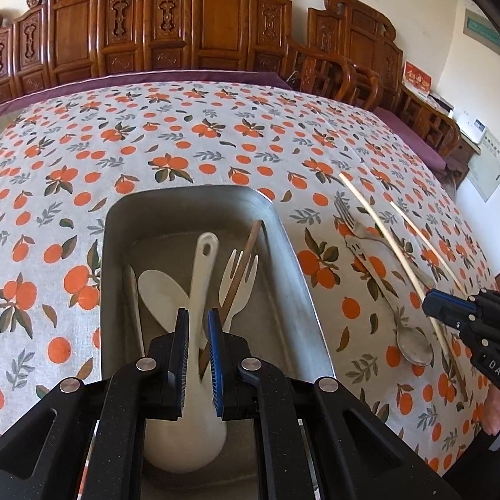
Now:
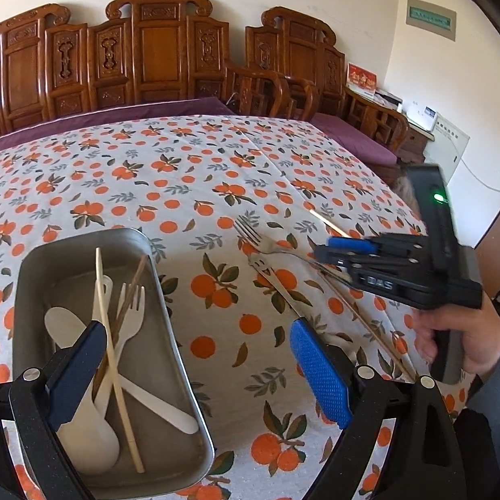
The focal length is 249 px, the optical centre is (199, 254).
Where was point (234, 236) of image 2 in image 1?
[330, 214]
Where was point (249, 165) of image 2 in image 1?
[331, 145]
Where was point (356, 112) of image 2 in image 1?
[410, 111]
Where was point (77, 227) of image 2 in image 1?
[159, 180]
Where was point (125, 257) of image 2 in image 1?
[230, 220]
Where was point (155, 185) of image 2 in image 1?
[243, 148]
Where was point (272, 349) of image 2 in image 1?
[368, 336]
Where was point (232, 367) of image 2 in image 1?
[337, 352]
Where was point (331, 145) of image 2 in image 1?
[396, 140]
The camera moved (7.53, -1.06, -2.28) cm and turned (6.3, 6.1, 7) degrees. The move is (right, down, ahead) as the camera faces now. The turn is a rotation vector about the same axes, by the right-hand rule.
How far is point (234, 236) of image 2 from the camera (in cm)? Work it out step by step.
Match in image 1: (330, 214)
Lens distortion: too large to triangulate
Depth by eye ≈ 29.6 cm
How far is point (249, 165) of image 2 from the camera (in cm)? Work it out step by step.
Match in image 1: (331, 145)
Lens distortion: too large to triangulate
Depth by eye ≈ 41.6 cm
